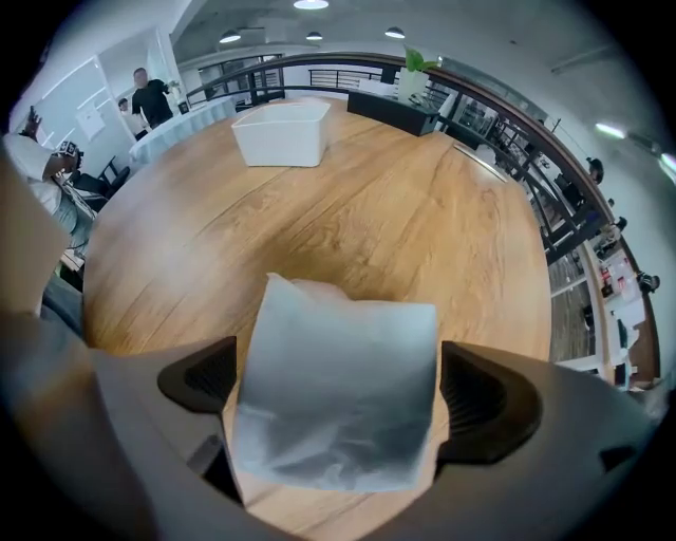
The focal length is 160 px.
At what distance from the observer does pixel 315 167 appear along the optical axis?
215 millimetres

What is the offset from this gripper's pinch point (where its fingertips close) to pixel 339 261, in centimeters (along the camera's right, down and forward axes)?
(1.0, -5.8, 4.3)

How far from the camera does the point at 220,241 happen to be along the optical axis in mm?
152

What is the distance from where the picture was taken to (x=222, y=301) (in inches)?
4.94

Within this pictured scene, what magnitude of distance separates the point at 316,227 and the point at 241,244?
0.266ft

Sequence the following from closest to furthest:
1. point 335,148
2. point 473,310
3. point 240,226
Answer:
point 473,310, point 240,226, point 335,148

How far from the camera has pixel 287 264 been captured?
0.145m

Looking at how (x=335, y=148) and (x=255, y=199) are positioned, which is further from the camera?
(x=335, y=148)

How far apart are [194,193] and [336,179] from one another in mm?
220

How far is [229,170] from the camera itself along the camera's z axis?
21.0 cm

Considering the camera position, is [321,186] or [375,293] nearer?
[375,293]

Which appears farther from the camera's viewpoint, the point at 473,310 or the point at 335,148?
the point at 335,148

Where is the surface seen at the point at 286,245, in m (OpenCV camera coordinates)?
(-0.049, -0.021, 0.154)

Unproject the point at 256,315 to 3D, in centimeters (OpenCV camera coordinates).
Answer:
(-6.7, 4.0, 12.3)

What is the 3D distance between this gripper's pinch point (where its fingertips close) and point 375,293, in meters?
0.060

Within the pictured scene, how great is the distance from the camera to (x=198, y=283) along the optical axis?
13.0 centimetres

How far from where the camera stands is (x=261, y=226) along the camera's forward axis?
16.3 cm

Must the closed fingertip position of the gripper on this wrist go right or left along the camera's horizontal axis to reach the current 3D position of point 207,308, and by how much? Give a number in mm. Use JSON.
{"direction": "left", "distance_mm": 111}

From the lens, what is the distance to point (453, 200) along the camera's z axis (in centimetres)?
20.7

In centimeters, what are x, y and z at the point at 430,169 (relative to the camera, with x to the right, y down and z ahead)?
(17.3, -17.9, 24.1)

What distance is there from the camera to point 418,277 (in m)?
0.146

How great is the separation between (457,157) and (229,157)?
508 millimetres

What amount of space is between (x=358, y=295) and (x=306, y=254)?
6.2cm

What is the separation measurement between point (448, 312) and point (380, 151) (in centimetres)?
28.6

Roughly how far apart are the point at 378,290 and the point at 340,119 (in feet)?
1.458

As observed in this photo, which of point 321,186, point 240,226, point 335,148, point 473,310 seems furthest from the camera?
point 335,148
